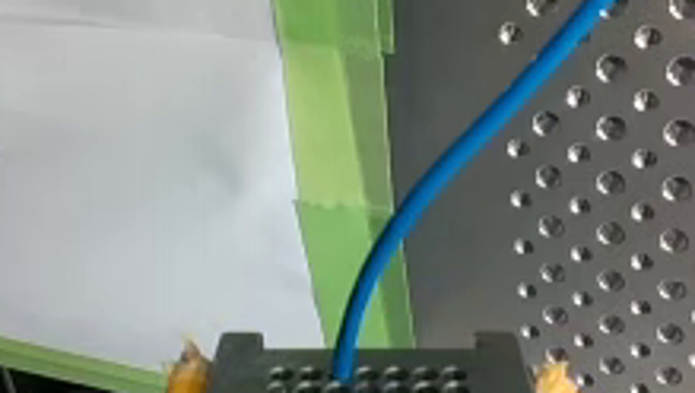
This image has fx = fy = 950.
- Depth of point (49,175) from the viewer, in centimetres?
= 45
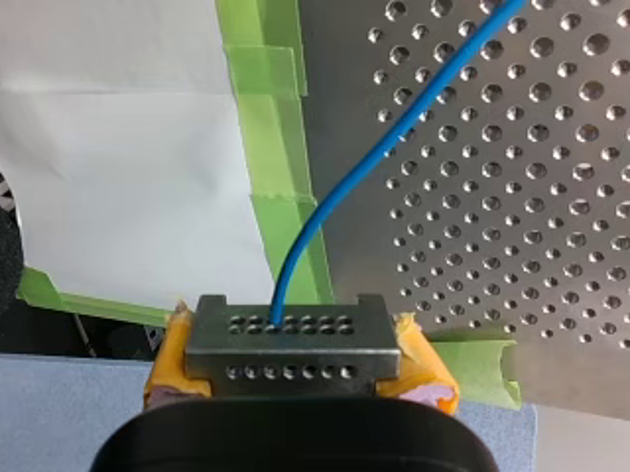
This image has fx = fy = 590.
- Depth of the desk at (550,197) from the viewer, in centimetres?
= 30
